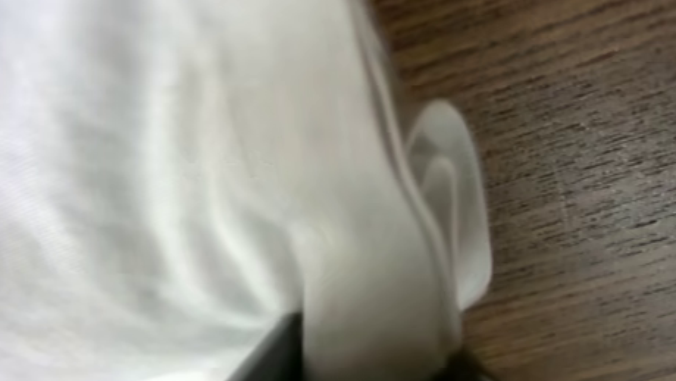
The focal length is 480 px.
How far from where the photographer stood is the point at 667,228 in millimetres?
86

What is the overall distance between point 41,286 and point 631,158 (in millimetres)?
113

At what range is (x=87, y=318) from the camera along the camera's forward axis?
0.099 m

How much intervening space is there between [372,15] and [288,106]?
0.065 feet

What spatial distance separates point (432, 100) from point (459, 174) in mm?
14

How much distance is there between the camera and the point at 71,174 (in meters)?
0.086

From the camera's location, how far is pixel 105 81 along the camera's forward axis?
78 mm

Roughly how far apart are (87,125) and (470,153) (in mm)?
66

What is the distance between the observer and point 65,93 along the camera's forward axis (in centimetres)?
8.0

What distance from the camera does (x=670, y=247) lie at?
0.088 m

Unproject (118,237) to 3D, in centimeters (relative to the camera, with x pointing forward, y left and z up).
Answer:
(9.1, 4.0, -0.9)

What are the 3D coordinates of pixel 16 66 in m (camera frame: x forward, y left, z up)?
(0.078, 0.052, 0.020)

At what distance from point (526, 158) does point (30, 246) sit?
0.093 metres

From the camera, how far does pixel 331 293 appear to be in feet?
0.299

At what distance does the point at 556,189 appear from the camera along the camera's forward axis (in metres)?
0.084

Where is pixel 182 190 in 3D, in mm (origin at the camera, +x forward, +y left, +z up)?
(86, 27, 0)

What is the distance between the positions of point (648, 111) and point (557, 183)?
19 mm

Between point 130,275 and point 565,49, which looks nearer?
point 565,49

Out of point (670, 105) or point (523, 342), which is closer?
point (670, 105)

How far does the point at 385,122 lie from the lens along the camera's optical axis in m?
0.079
